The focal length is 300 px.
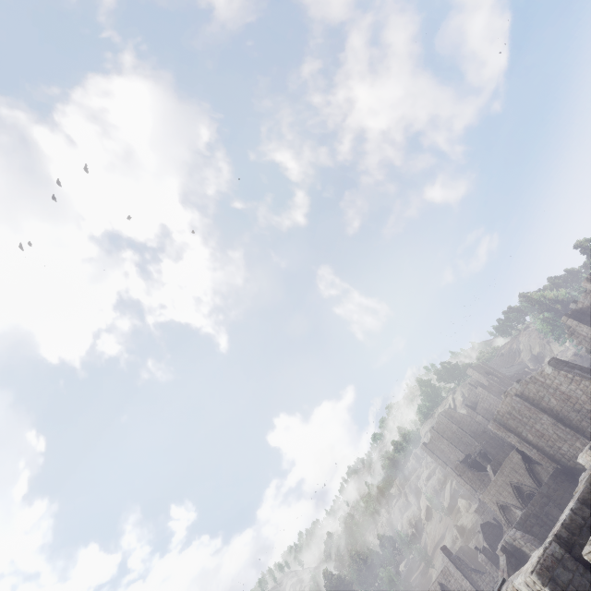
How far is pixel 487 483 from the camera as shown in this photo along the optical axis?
45.7 meters

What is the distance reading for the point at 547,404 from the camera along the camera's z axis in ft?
88.1

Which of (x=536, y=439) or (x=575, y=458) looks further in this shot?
(x=536, y=439)

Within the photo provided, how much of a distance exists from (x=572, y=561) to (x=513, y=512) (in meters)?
35.3

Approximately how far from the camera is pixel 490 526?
40625 millimetres

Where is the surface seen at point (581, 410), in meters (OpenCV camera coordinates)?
(23.86, 9.60, 24.67)

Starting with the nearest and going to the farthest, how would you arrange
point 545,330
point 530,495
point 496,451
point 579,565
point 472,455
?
point 579,565 → point 530,495 → point 496,451 → point 472,455 → point 545,330

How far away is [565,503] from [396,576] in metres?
65.9

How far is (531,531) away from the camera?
24.3m

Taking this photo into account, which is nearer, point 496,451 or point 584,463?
point 584,463

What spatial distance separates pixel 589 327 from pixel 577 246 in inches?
2018

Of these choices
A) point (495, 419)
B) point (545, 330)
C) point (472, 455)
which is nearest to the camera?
point (495, 419)

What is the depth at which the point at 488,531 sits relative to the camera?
40.0 m

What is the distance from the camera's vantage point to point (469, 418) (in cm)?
5631

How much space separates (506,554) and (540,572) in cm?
2172

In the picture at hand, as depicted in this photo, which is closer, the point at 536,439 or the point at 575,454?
the point at 575,454

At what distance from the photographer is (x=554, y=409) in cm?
2645

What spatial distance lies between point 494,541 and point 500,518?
714 cm

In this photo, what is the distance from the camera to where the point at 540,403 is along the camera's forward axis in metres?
27.3

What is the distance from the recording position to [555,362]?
1016 inches

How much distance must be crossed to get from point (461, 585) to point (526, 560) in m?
25.7

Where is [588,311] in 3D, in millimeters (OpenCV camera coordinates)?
(29146, 1606, 29375)

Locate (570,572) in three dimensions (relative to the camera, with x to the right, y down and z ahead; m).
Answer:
(7.71, 7.79, 8.30)
